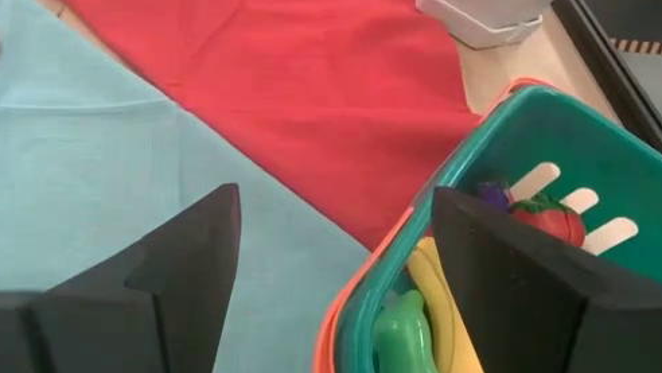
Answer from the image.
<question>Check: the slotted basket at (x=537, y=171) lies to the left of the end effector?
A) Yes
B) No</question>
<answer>B</answer>
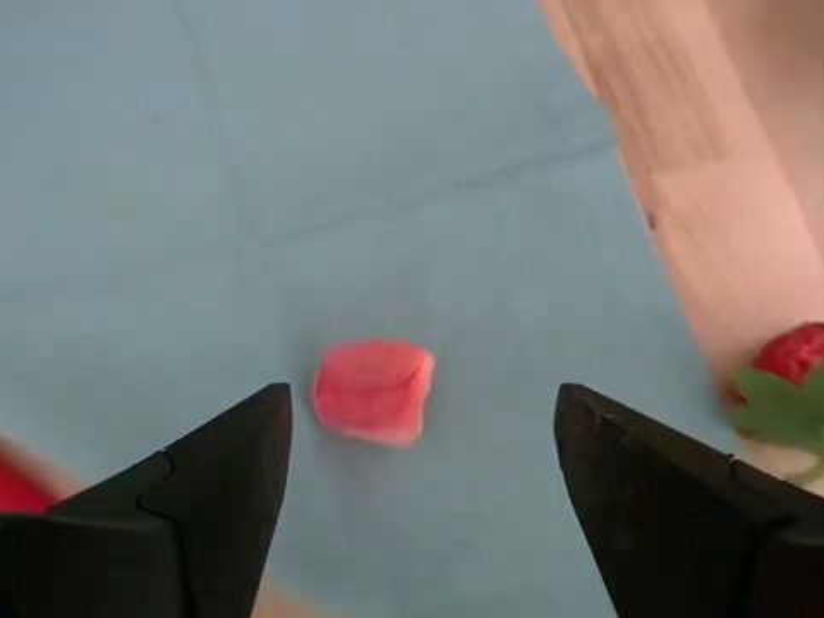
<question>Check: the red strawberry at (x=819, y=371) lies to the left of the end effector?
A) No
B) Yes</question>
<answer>A</answer>
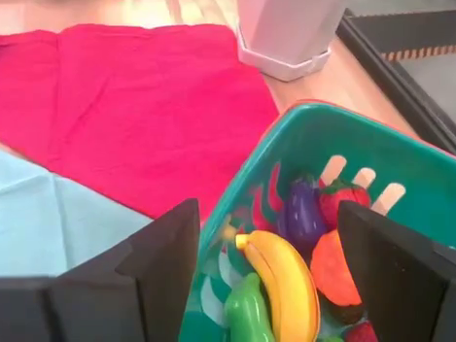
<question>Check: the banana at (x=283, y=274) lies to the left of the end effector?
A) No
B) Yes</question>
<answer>A</answer>
